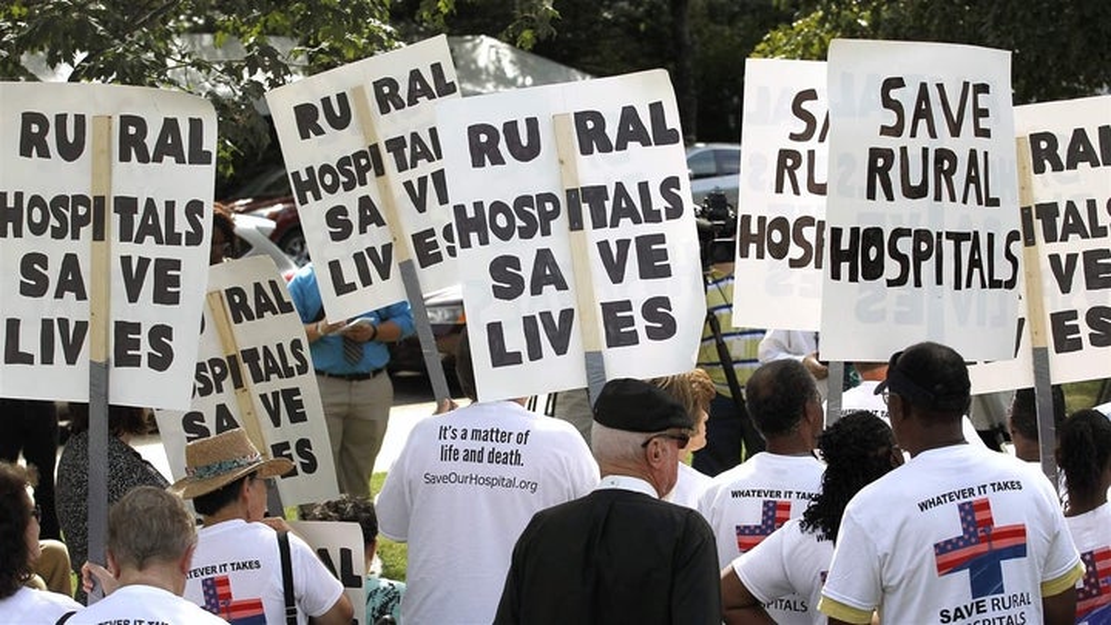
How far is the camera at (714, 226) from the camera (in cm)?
898.4
